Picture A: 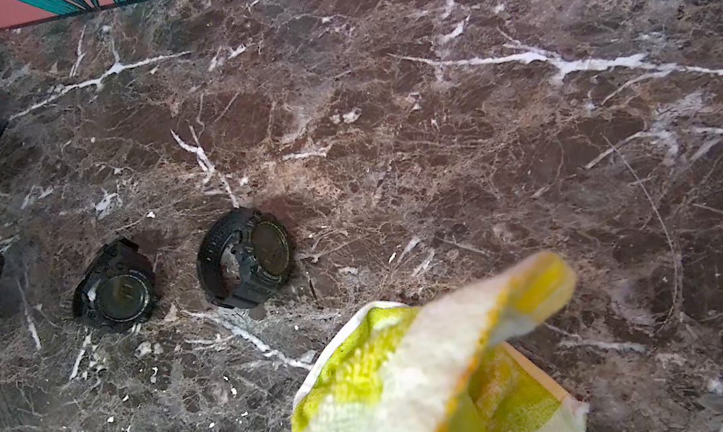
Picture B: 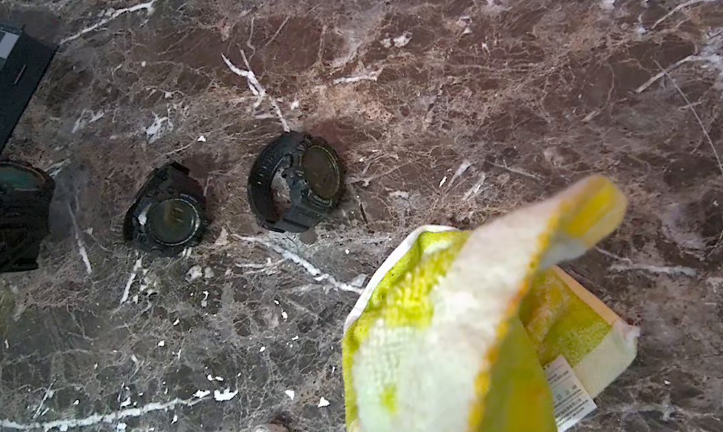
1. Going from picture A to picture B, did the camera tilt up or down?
down
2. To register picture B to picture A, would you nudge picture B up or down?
down
